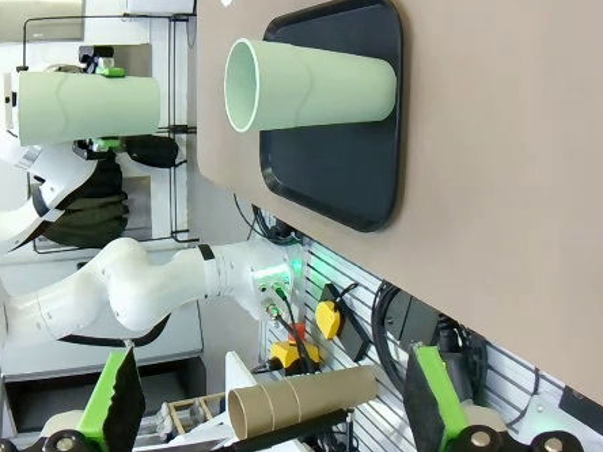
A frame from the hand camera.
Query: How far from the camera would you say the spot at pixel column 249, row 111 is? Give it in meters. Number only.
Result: 0.465
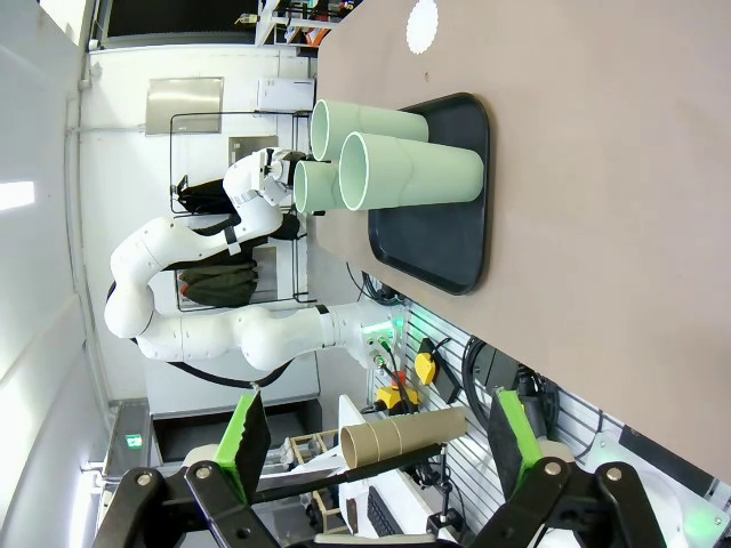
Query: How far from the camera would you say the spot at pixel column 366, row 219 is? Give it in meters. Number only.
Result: 0.825
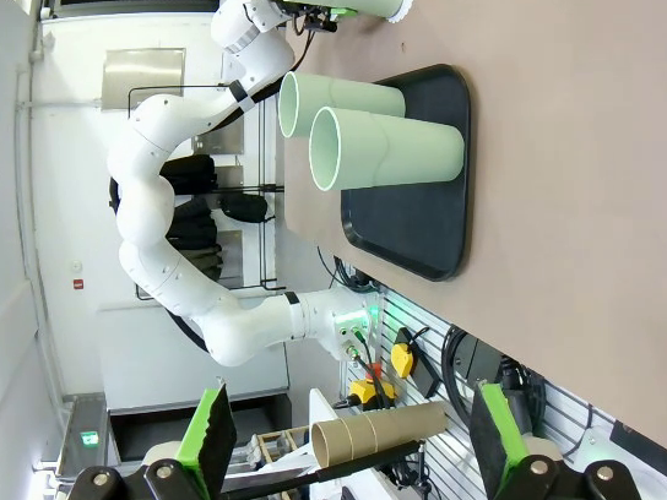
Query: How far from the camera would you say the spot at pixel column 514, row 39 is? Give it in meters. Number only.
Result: 0.383
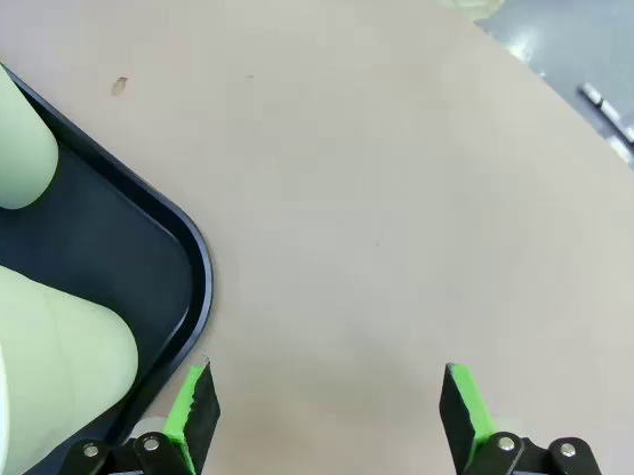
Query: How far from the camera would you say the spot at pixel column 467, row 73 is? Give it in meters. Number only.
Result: 0.295
